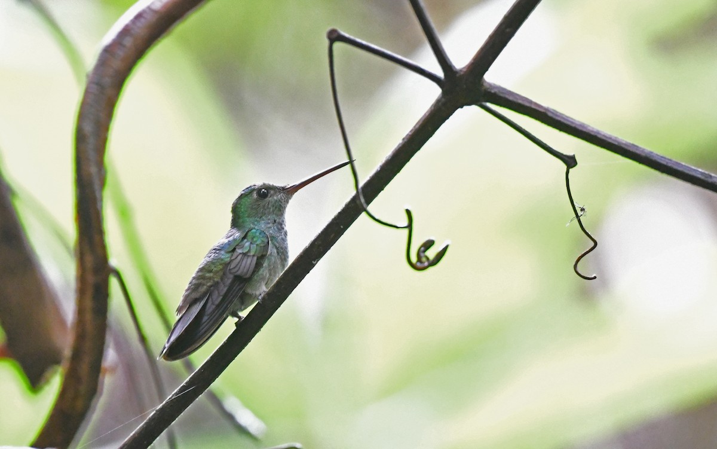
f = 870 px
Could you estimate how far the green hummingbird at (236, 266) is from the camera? 261 millimeters
